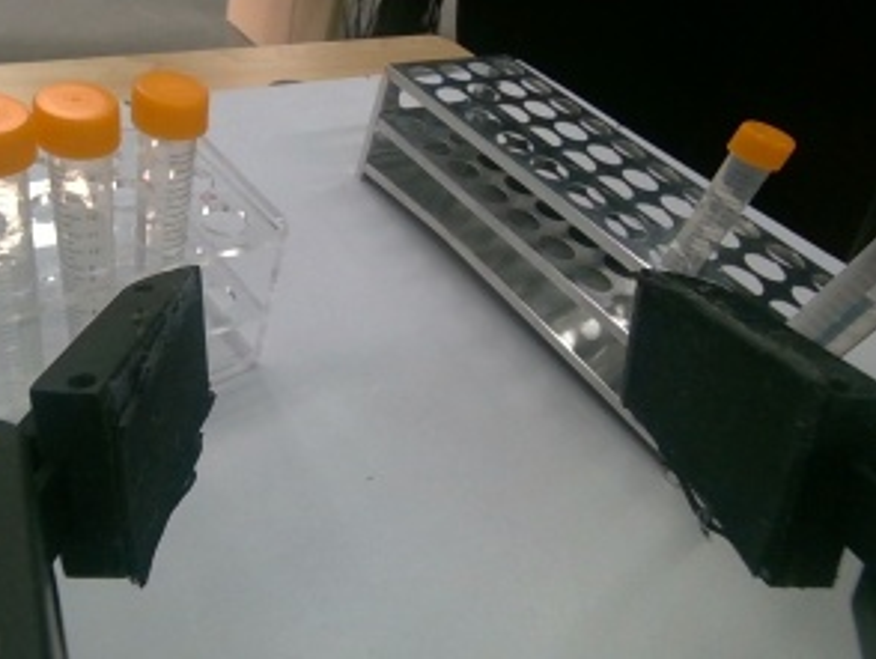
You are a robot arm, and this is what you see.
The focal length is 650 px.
Query: Let me know whether the orange cap at pixel (168, 96) exceeds 4 cm in width.
Result: No
Query: What depth would a depth sensor at the camera report for the orange cap at pixel (168, 96) in cm?
Result: 17.4 cm
